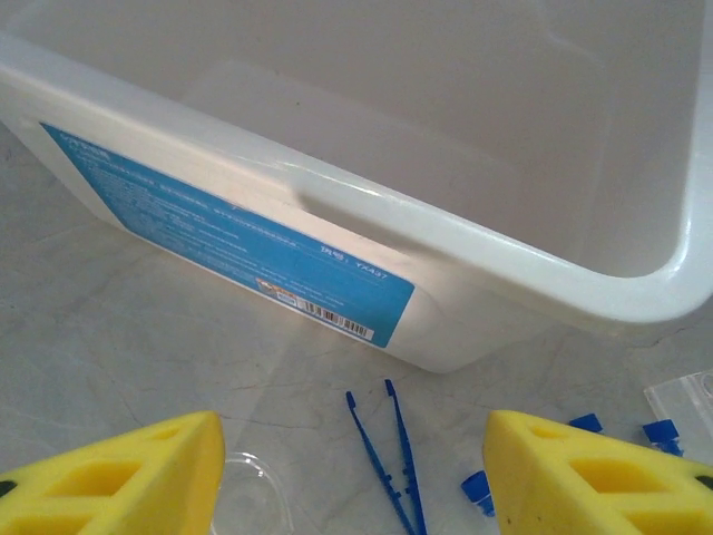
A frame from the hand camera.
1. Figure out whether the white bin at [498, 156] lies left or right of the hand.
right
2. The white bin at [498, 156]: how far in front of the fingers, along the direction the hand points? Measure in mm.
approx. 284 mm
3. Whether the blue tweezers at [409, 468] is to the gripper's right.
yes
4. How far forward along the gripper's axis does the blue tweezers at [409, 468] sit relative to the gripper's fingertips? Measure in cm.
approx. 10.1 cm
